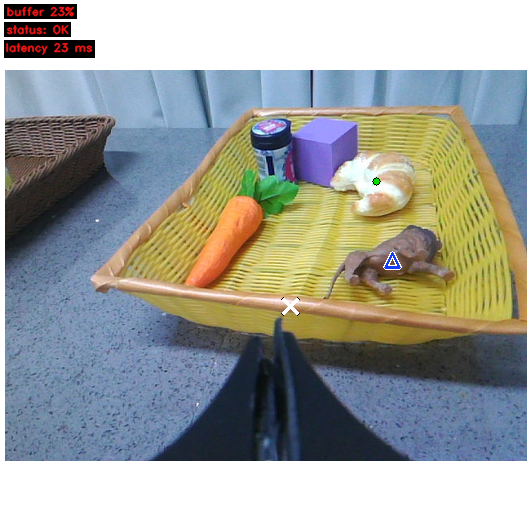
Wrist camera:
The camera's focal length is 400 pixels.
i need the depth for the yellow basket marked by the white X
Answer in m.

0.249

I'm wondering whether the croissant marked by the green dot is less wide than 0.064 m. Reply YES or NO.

NO

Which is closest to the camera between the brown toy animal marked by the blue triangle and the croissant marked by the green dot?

brown toy animal

